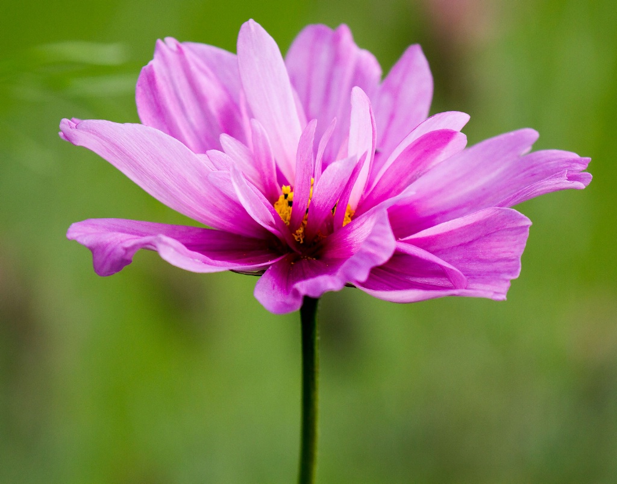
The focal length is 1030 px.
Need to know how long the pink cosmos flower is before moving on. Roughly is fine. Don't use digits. three inches
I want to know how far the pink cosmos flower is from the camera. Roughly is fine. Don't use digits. five inches
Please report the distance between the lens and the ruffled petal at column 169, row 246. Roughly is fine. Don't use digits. five inches
